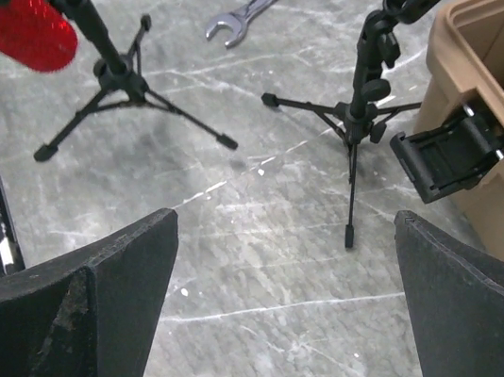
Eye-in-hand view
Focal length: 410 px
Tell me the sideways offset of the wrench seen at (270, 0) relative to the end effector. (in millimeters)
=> Left by 34 millimeters.
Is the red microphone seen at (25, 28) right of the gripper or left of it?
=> Left.
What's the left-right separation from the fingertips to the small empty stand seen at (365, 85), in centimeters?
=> Right by 5.3 centimeters.
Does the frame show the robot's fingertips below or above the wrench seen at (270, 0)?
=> Below.
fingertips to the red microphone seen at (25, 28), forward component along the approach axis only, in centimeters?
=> Approximately 10.0 centimeters.
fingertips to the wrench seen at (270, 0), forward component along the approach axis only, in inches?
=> Approximately 16.6 inches.
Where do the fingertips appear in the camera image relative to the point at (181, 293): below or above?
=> Above.
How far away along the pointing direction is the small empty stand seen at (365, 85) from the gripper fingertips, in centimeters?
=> Approximately 15.9 centimeters.
